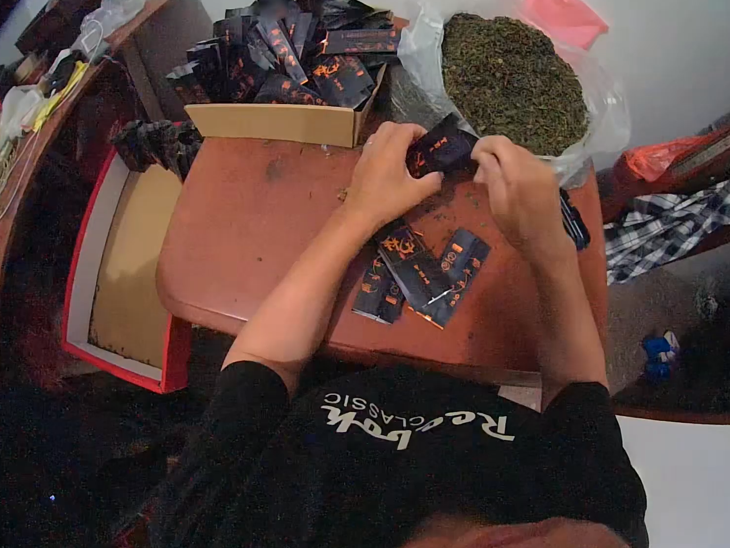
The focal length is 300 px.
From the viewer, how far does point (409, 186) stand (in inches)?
12.76

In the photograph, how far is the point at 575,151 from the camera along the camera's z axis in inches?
14.31

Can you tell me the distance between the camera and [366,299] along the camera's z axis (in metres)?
0.370

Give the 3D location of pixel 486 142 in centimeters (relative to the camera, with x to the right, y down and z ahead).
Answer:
(10.9, -12.1, 24.1)

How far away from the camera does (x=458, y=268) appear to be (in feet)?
1.287

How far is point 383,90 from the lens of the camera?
42.5 cm

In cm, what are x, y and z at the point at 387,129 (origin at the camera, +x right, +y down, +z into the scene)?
(2.4, -17.1, 32.9)

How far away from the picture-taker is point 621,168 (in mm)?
573

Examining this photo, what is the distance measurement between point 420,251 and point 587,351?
0.251 m

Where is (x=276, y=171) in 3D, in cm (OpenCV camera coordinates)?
(-13.3, -14.9, 41.2)

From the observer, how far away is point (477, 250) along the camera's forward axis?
1.284 feet

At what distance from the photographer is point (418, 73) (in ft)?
1.087

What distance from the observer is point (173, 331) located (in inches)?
16.82
